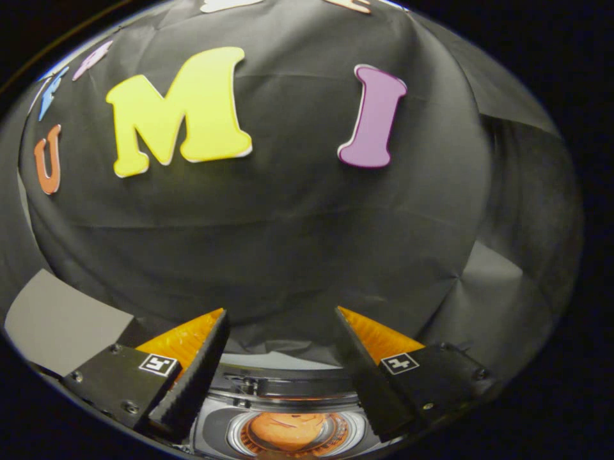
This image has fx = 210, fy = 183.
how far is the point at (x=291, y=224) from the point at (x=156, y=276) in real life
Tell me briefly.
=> About 20.2 in, straight-line.
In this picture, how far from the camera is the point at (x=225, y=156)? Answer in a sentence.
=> I'd estimate 14.0 in.
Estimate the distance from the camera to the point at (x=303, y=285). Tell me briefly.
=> 24.8 in or so.
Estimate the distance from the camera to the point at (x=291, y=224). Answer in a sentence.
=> It's about 19.6 in away.
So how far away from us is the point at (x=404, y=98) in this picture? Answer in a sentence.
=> That's 13.7 in.
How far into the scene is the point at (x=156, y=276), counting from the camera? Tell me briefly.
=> 21.4 in.
